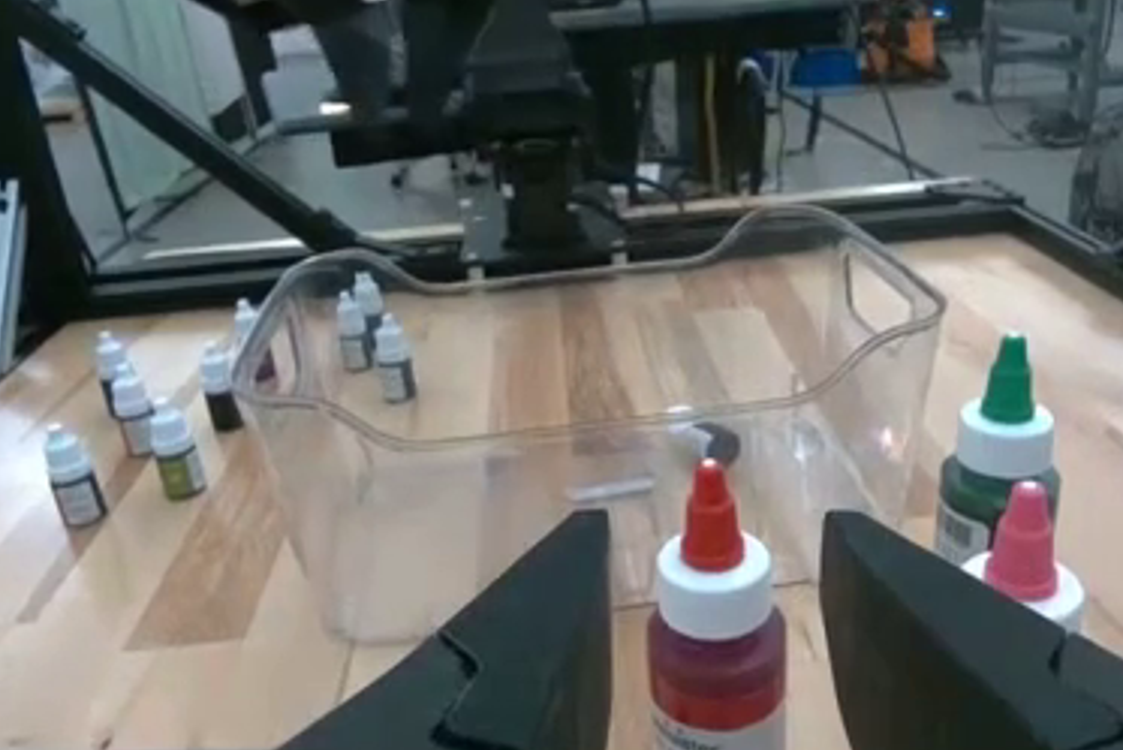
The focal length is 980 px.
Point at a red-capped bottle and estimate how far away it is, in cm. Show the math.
Position in the image: (718, 631)
Endpoints: (651, 676), (784, 676)
Size in the image = 784 - 651 = 133 px
True size ~ 3.2 cm
Depth = focal length * true size / size in the image = 980 * 3.2 / 133 = 23.6 cm
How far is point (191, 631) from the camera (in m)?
0.376
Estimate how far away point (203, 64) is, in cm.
412.5
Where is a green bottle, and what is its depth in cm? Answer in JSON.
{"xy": [1004, 435], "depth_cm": 28.5}
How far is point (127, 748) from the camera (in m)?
0.322
